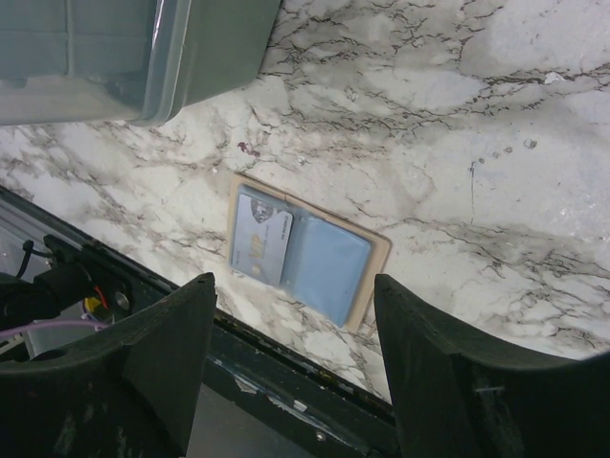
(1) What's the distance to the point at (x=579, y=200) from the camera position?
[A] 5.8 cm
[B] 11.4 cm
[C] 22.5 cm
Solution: C
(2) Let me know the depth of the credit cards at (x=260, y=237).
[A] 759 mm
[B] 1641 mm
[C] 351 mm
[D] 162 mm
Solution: C
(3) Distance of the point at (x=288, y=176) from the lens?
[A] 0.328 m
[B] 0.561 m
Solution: A
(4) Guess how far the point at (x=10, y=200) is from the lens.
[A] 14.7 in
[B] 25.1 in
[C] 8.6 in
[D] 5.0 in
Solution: B
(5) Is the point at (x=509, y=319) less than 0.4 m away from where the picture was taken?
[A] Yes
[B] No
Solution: A
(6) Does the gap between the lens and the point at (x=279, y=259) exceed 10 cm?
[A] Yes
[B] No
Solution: A
